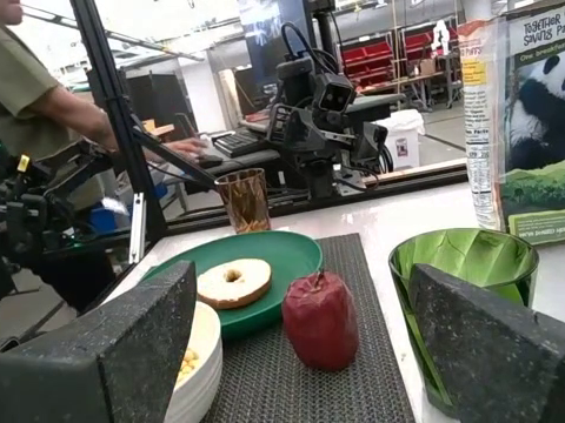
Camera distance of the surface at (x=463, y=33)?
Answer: Approximately 41.9 cm.
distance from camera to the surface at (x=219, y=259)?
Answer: Approximately 60.1 cm.
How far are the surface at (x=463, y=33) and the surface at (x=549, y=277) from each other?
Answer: Approximately 28.3 cm.
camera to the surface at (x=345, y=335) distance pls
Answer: Approximately 33.5 cm.
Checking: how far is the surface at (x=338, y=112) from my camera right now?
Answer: Approximately 59.9 cm.
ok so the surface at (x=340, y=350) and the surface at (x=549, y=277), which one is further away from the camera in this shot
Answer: The surface at (x=549, y=277).
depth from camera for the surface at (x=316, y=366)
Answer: Approximately 34.8 cm.
